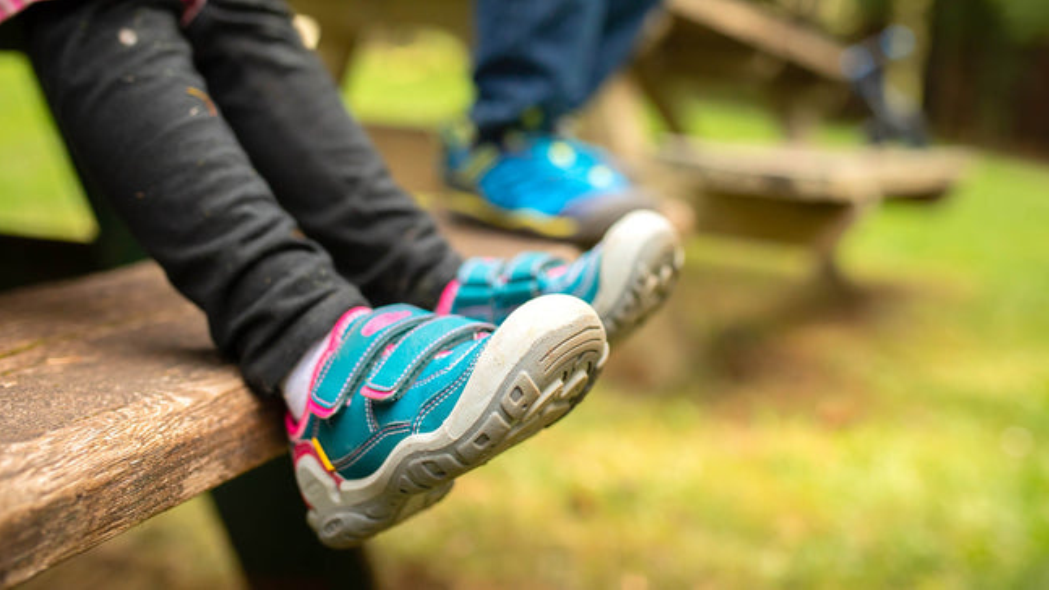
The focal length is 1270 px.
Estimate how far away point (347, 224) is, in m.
0.70
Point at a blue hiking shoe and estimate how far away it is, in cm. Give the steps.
Position in the image: (430, 406)
Edge pixels: (297, 477), (595, 315)
Span in the image = √((595 − 297)² + (477 − 315)²) = 339 px
Real span ≈ 15.0 cm
Distance = focal length × real span / span in the image = 1270 × 15.0 / 339 = 56.2 cm
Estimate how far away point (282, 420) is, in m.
0.60
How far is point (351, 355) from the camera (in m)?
0.58
